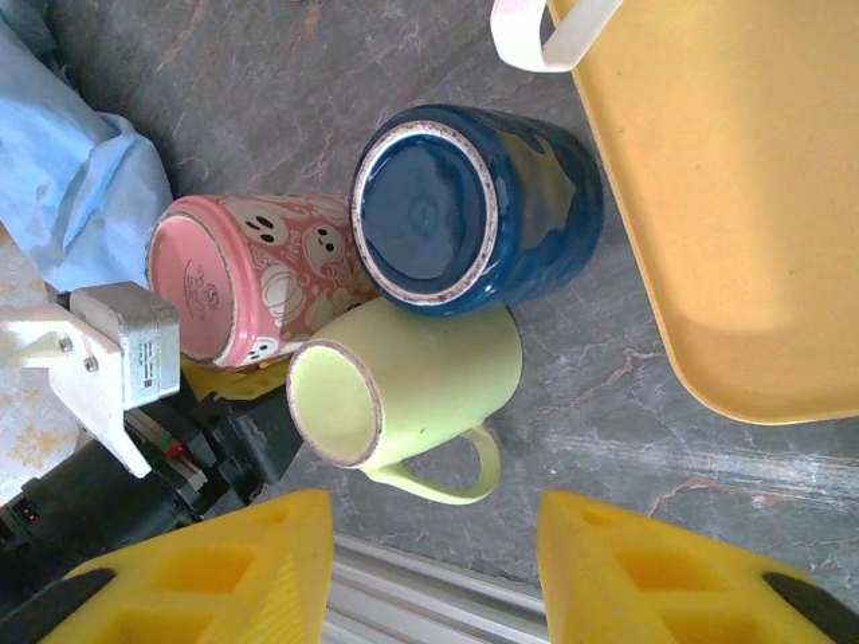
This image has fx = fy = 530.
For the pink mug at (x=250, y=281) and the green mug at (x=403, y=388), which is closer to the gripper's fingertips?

The green mug

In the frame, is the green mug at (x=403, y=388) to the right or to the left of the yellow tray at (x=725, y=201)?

Left

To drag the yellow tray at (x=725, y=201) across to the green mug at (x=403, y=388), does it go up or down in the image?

Down

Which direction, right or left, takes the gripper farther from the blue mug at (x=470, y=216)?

Left

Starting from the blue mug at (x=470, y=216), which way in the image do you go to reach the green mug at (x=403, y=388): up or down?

Down

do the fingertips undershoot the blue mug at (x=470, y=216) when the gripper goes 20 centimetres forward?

No

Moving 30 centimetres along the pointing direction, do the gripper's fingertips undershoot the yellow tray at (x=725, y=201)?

No

